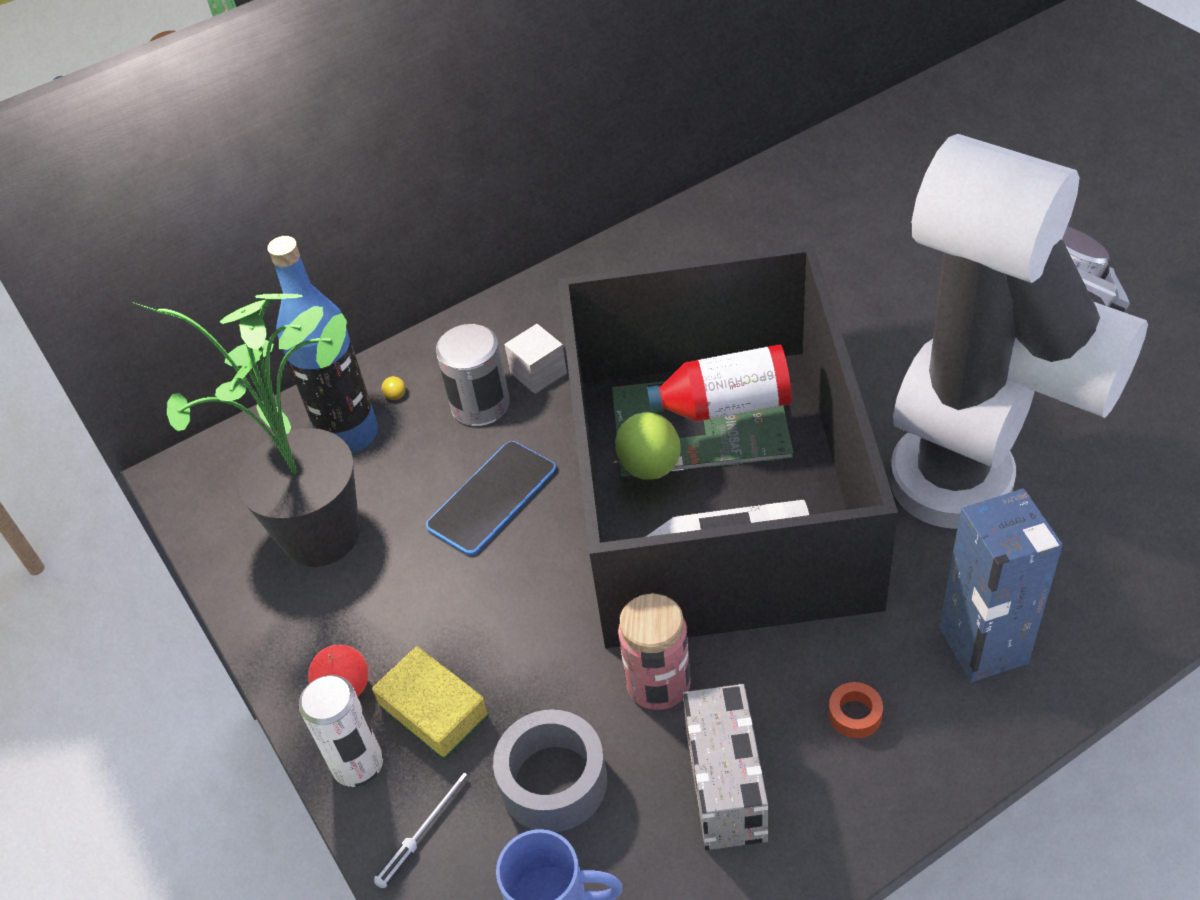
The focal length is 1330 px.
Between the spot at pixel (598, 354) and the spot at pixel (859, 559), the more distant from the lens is the spot at pixel (598, 354).
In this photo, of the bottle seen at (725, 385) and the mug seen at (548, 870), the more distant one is the bottle.
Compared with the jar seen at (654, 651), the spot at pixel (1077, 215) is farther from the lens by 0.52 m.
